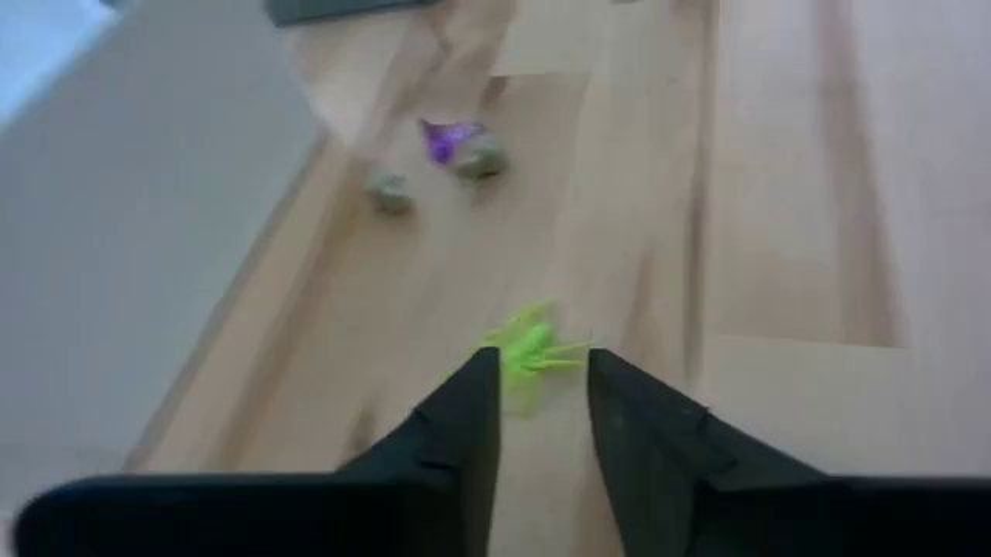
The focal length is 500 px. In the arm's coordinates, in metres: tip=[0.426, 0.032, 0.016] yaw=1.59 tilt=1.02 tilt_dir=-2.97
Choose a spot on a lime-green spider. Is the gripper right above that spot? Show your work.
Lime-green spider: pixel (531, 347)
Where the gripper would land: (562, 408)
Error right in the image ≈ -0.007 m
Error up in the image ≈ 0.017 m
Image right, in the arm's axes = (cos(yaw), sin(yaw)) = (cos(1.59), sin(1.59)) = (-0.019, 1.000)
Image up, in the arm's axes = (-sin(yaw), cos(yaw)) = (-1.000, -0.019)
Move = error right × image right + error up × image up = -0.007 × (-0.019, 1.000) + 0.017 × (-1.000, -0.019) = (-0.017, -0.007) m
Goal = tip + move = (0.426, 0.032) + (-0.017, -0.007) = (0.409, 0.025) m
Length of the move = √((-0.017)² + (-0.007)²) = 0.018 m
Lined up (within 0.02 m)? 0.018 < 0.02, so yes
